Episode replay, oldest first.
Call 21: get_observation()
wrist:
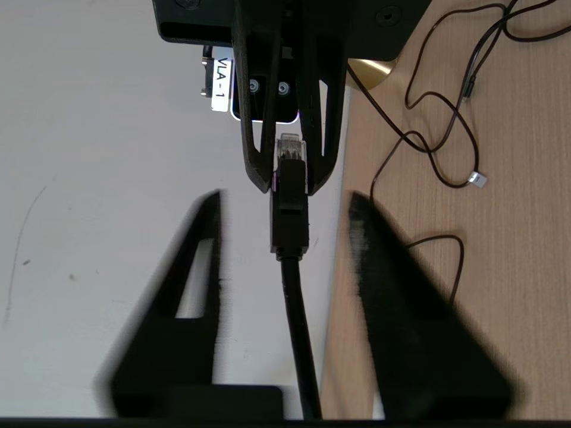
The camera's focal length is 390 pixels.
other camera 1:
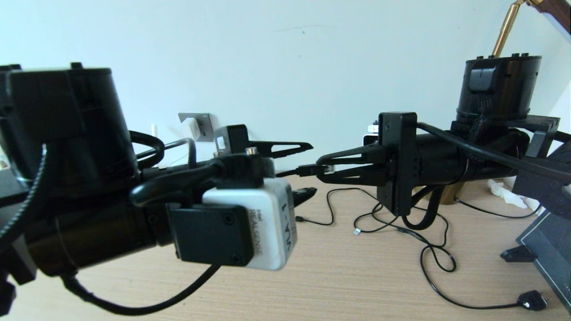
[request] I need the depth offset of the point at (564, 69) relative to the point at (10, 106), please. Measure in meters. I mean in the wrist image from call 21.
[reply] -0.054 m.
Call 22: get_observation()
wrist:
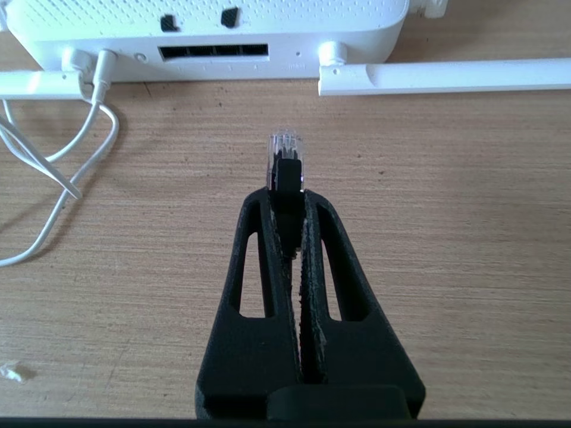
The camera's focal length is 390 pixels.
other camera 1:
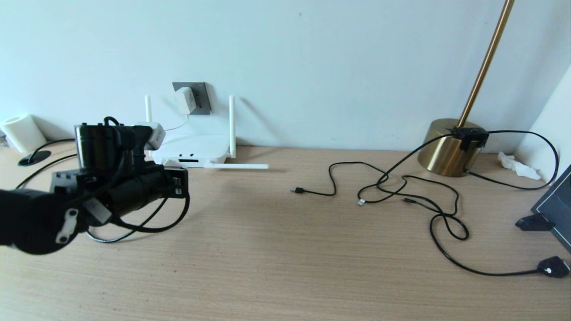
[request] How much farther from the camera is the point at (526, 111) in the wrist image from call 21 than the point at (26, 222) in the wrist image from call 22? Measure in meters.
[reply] 0.186 m.
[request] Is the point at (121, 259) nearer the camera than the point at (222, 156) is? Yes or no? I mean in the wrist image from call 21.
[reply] Yes.
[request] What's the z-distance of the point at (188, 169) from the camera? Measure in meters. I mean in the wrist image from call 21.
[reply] 0.482 m.
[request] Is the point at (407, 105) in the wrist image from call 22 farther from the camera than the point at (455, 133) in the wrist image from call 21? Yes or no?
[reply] No.
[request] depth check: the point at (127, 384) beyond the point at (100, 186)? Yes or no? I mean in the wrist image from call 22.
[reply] No.
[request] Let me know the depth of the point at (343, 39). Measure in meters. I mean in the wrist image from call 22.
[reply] 0.186 m.
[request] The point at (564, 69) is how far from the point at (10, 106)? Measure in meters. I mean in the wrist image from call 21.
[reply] 0.540 m.
